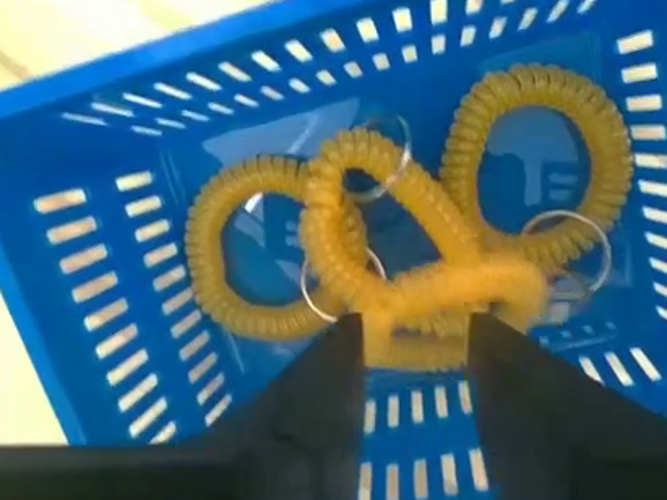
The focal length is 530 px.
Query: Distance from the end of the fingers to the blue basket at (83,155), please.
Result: 88mm
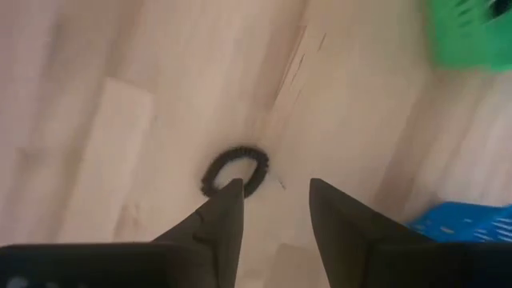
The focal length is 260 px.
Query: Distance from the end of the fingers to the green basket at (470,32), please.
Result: 176mm
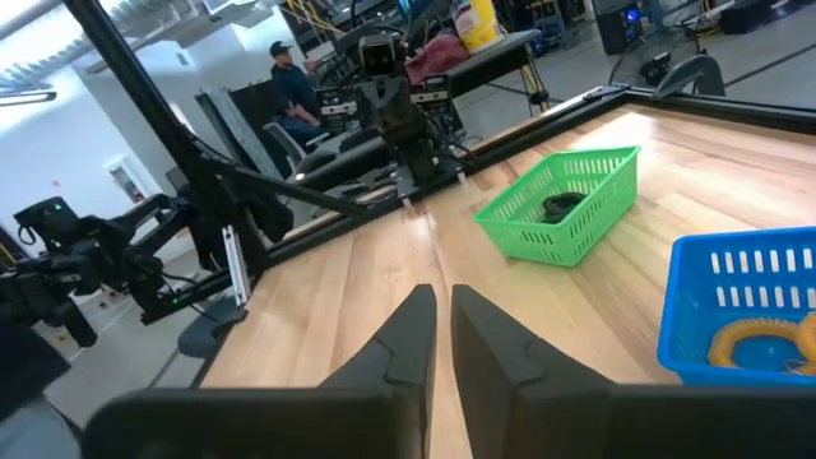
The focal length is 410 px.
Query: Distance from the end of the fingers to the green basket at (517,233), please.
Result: 308mm
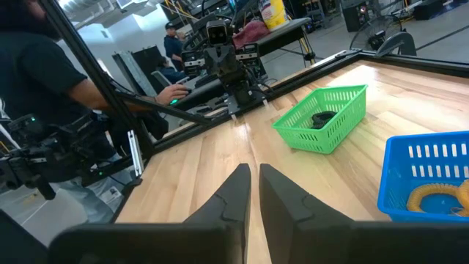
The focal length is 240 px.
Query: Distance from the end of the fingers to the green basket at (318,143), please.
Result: 294mm
